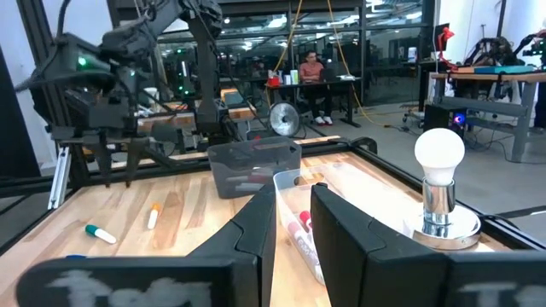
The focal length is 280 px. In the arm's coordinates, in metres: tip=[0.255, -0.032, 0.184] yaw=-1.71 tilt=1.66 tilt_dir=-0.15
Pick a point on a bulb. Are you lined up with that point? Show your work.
Bulb: pixel (438, 144)
Going straight down, the gripper lands: below the image
Offset right in the image ≈ 0.201 m
Offset up in the image ≈ 0.246 m
Image right, in the arm's axes = (cos(yaw), sin(yaw)) = (cos(-1.71), sin(-1.71)) = (-0.139, -0.990)
Image up, in the arm's axes = (-sin(yaw), cos(yaw)) = (0.990, -0.139)
Move = offset right × image right + offset up × image up = 0.201 × (-0.139, -0.990) + 0.246 × (0.990, -0.139) = (0.216, -0.233) m
New position = tip + move = (0.255, -0.032) + (0.216, -0.233) = (0.471, -0.265) m
Distance to move = √(0.216² + (-0.233)²) = 0.318 m
Lined up (within 0.02 m)? 0.318 ≥ 0.02, so no
